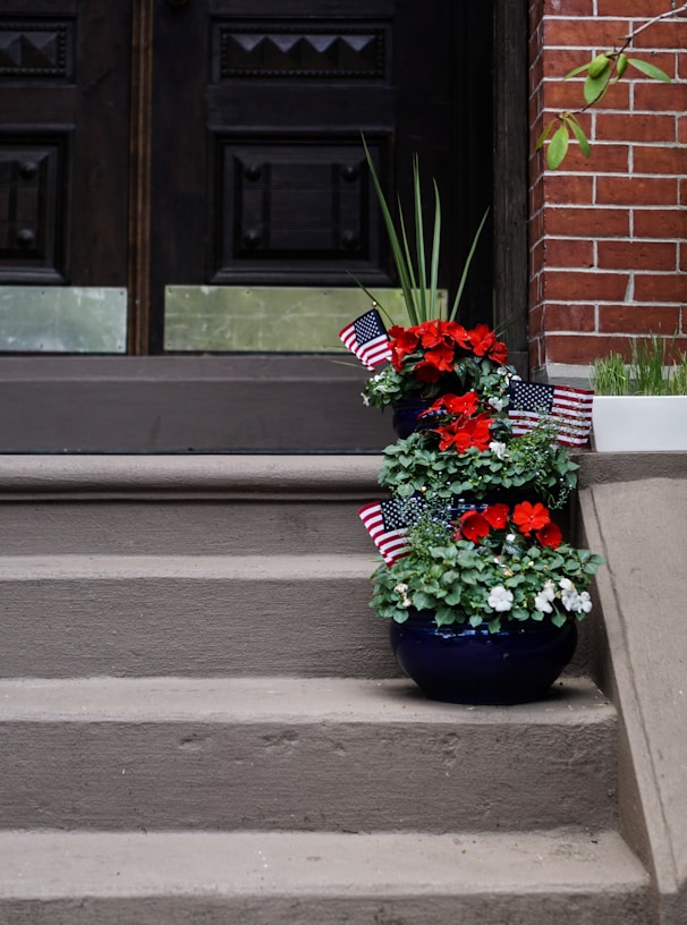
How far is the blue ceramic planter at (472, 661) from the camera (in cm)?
194.7
